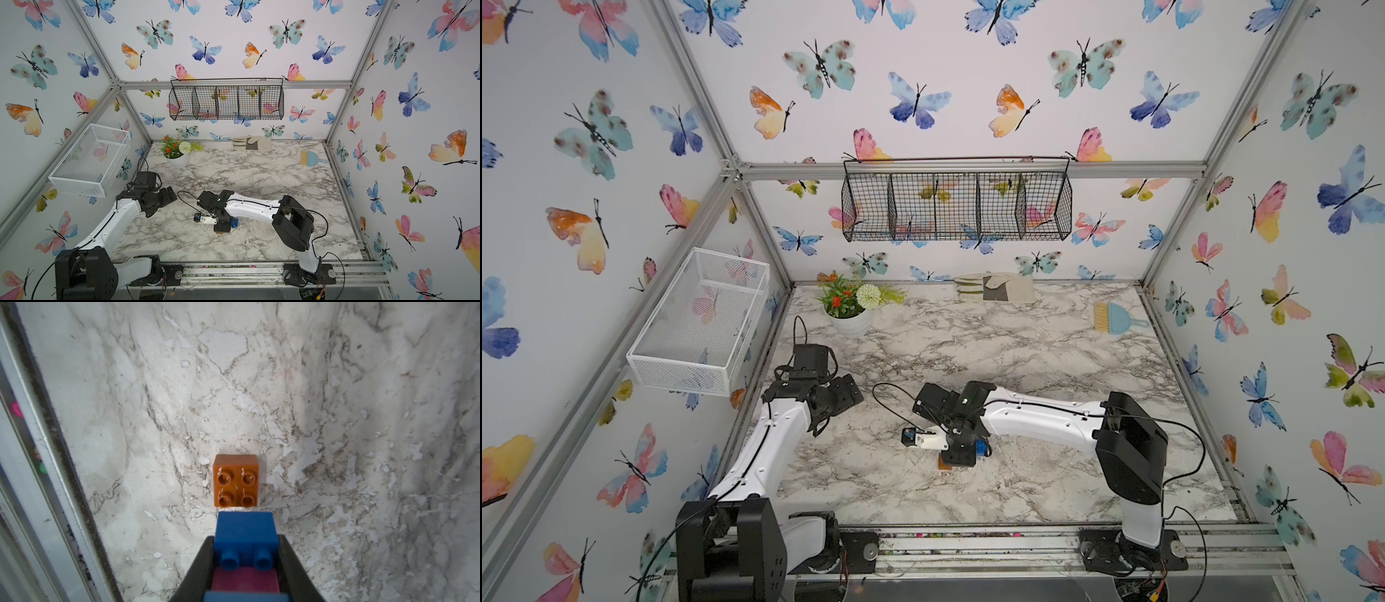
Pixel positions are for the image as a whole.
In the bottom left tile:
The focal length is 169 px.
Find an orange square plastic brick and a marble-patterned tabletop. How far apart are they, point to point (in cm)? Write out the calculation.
Orange square plastic brick: pixel (235, 481), depth: about 11.6 cm
Marble-patterned tabletop: pixel (337, 406), depth: about 12.4 cm
Difference across the image: about 9.0 cm
Depth difference = 12.4 - 11.6 = 0.8 cm
Total distance = sqrt(difference across the image^2 + depth difference^2) = sqrt(9.0^2 + 0.8^2) = 9.0 cm
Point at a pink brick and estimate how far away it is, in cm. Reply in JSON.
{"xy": [244, 579], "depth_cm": 7.4}
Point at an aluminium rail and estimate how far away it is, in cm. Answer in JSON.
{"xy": [52, 447], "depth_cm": 12.3}
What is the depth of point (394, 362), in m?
0.116
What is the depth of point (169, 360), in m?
0.111
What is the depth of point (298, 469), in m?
0.138
